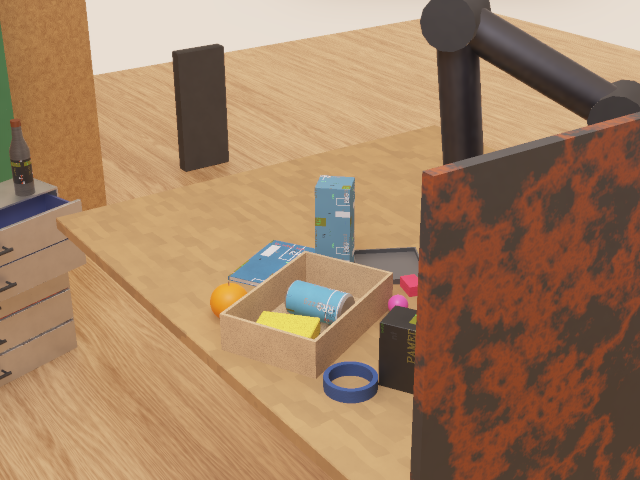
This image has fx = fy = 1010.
The can @ (317, 301) appears at a camera distance of 1.9 m.
Relative to the camera, the box @ (397, 349) sits at a depth of 1.7 m.
Of the spot at (288, 286) and the spot at (152, 146), the shallower in depth is the spot at (288, 286).
Of the spot at (347, 277) and the spot at (384, 359), the shallower in depth is the spot at (384, 359).
By my estimate, the spot at (348, 397) is 1.7 m from the camera.
The spot at (345, 344) appears at a camera distance of 1.8 m.
